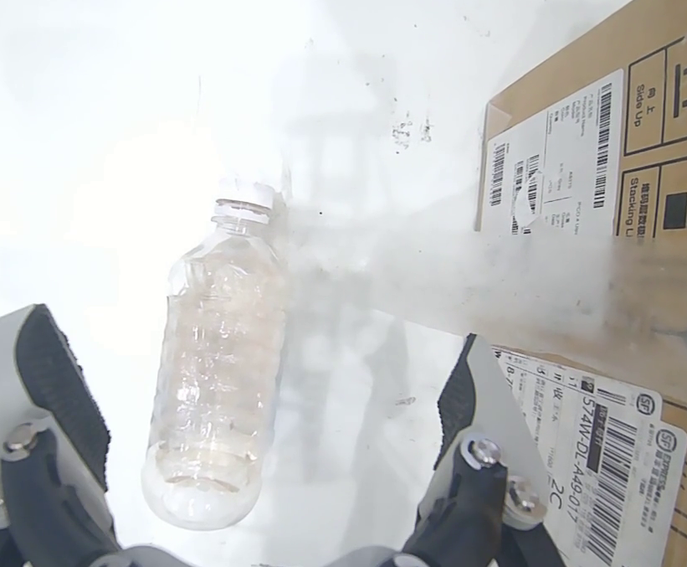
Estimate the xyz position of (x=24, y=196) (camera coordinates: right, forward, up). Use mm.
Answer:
(-187, 208, 54)

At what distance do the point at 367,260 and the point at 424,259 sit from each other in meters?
0.035

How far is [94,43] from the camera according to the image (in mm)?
212

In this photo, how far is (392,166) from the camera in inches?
9.94

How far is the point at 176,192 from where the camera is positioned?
0.746ft

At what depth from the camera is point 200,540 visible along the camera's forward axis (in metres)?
0.244

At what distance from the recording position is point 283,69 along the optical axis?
236 mm

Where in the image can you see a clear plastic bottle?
(219, 367)

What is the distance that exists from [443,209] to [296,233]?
90mm

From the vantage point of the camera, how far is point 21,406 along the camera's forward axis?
2.72 inches

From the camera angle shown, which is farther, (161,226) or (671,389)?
(161,226)

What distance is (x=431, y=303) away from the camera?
0.264 m

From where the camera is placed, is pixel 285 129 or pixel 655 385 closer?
pixel 655 385

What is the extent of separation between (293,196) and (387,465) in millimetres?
184

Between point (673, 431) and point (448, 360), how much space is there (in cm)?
14.0

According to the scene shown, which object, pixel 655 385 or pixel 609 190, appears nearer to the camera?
pixel 655 385

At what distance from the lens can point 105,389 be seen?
0.224 meters

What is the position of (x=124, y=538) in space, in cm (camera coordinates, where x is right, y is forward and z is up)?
(-14.6, 23.2, -17.3)
